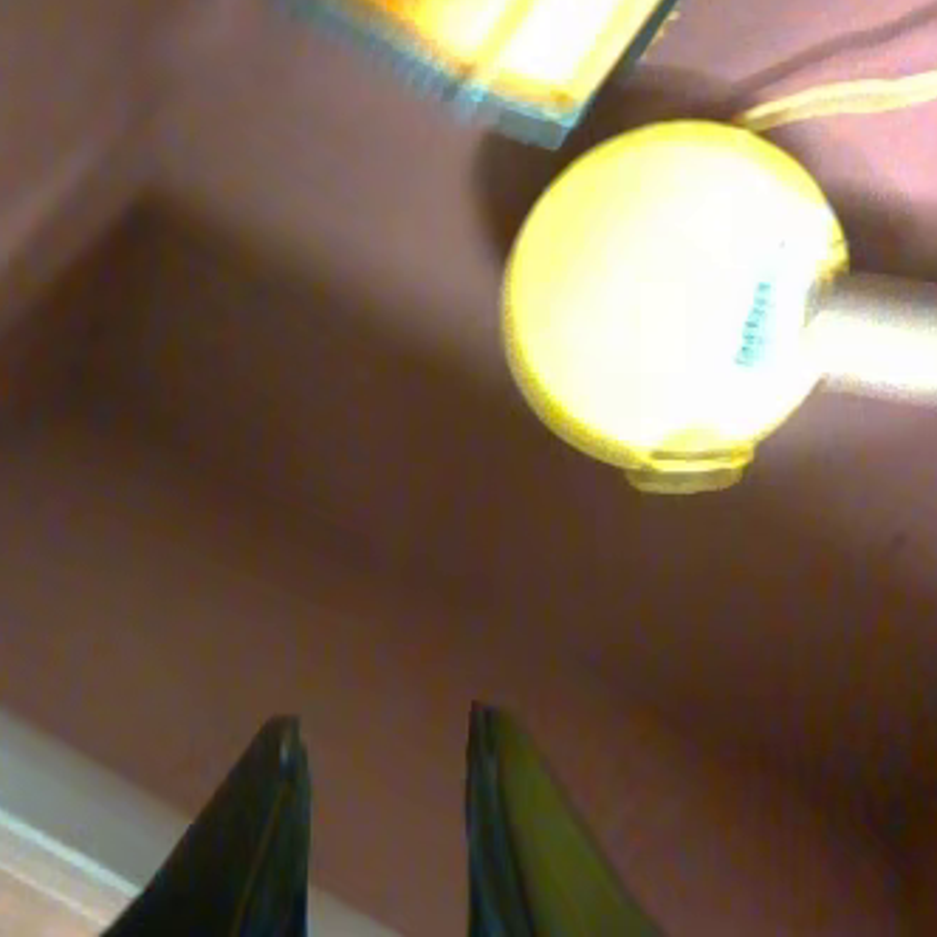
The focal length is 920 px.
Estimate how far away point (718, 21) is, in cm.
13.8
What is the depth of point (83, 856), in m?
0.106
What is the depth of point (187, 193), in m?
0.165
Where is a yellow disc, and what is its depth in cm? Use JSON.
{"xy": [681, 246], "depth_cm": 14.0}
